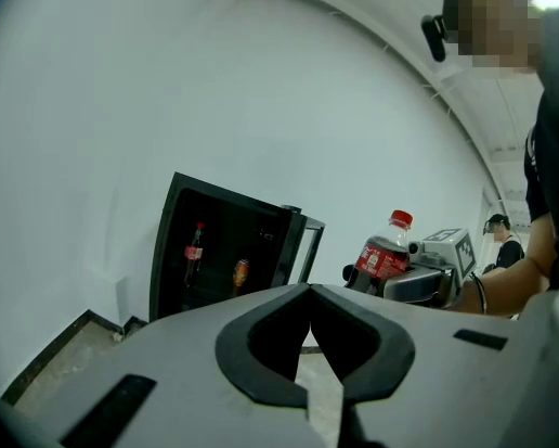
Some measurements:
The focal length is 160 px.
A string stretched from the spot at x=262, y=182 to the spot at x=371, y=179 would measure 721 mm.
Between the spot at x=371, y=179 and the spot at x=234, y=76, the object deeper in the scene is the spot at x=371, y=179.
The spot at x=234, y=76 and the spot at x=295, y=252 sit about 984 mm from each other.
The camera is separated from the spot at x=295, y=252 by 468 mm.
The z-distance from the camera to the spot at x=342, y=116 is 862 mm.
Seen from the camera, the spot at x=244, y=230 lies at a depth of 706 mm.
In this image, the depth of the spot at x=262, y=182 is roughly 858 mm.
